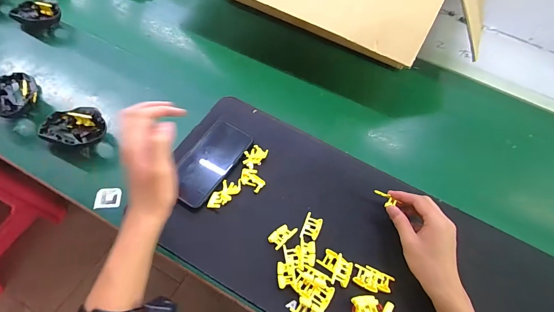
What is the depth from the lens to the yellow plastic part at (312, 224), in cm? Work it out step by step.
Edge pixels: (310, 211), (301, 237)
Actual size parallel to the image plane ≈ 4.3 cm
Size in the image = √((310 - 301)² + (237 - 211)²) = 28 px
Focal length ≈ 300 px
Depth = focal length · actual size / size in the image = 300 · 4.3 / 28 = 46.1 cm
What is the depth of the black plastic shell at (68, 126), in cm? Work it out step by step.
Edge pixels: (37, 134), (106, 122)
Actual size parallel to the image plane ≈ 11.9 cm
Size in the image = √((106 - 37)² + (134 - 122)²) = 70 px
Depth = focal length · actual size / size in the image = 300 · 11.9 / 70 = 51.0 cm
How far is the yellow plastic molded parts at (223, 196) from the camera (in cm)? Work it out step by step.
Edge pixels: (239, 179), (215, 208)
Actual size parallel to the image plane ≈ 6.2 cm
Size in the image = √((239 - 215)² + (208 - 179)²) = 38 px
Depth = focal length · actual size / size in the image = 300 · 6.2 / 38 = 48.9 cm
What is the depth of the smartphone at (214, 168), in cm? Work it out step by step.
Edge pixels: (236, 128), (178, 199)
Actual size parallel to the image plane ≈ 15.8 cm
Size in the image = √((236 - 178)² + (199 - 128)²) = 92 px
Depth = focal length · actual size / size in the image = 300 · 15.8 / 92 = 51.5 cm
